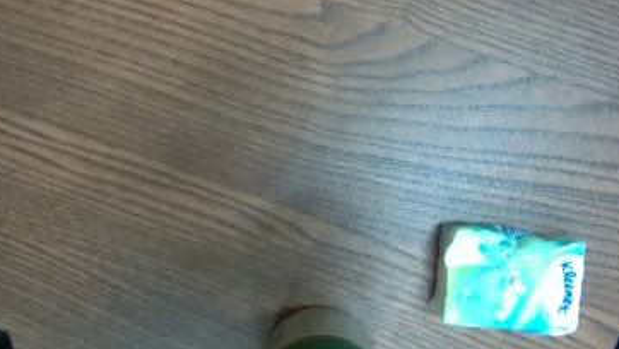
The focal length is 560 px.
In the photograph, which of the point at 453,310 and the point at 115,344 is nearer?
the point at 453,310

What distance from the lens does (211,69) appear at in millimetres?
325

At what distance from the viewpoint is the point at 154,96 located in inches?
12.78

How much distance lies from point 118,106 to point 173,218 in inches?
2.89

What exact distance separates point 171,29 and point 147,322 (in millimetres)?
173

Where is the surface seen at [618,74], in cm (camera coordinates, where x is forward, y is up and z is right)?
(32.7, 5.8, 17.9)

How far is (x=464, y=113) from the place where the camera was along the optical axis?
1.070ft

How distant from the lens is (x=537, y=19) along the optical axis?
326 mm

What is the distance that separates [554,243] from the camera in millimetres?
303

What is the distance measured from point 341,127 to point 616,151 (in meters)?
0.16

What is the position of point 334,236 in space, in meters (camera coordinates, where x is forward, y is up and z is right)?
(0.326, -0.036, 0.014)

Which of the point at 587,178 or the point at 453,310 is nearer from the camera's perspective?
the point at 453,310

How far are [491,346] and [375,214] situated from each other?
102mm

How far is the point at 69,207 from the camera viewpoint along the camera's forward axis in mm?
325

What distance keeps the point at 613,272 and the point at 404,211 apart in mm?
126

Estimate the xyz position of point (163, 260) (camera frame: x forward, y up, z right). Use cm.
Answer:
(32.5, -5.1, -8.6)

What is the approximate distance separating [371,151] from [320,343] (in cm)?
11.9

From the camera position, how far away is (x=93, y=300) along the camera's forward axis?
0.33m

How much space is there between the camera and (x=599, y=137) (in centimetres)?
32.7

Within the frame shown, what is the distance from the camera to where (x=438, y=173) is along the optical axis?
0.33m
